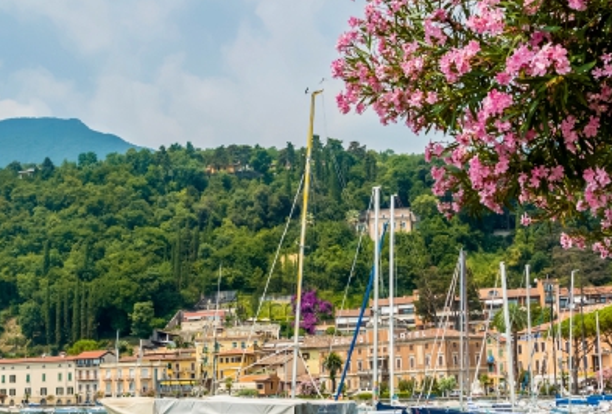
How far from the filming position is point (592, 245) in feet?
24.4

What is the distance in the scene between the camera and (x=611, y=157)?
227 inches

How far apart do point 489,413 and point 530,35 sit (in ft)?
172

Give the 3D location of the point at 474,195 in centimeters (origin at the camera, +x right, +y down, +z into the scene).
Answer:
(115, -8, 680)

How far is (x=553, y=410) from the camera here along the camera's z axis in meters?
61.5

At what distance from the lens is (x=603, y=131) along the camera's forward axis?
573cm

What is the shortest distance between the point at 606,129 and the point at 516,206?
4.52 feet

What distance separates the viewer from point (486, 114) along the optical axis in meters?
5.73

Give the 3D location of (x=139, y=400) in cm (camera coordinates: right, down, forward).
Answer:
(-337, 392, 1960)

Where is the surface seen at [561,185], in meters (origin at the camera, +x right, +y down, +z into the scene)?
(1.64, -0.13, 6.40)

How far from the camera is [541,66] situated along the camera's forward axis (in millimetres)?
5147

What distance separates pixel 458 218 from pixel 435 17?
2174mm

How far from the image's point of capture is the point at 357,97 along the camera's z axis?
22.6 feet

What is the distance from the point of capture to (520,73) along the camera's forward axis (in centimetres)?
544

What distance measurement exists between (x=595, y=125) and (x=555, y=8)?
0.69 metres

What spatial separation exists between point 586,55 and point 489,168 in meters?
1.13

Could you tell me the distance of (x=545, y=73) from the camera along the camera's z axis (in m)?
5.30

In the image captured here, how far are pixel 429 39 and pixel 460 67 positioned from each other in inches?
31.4
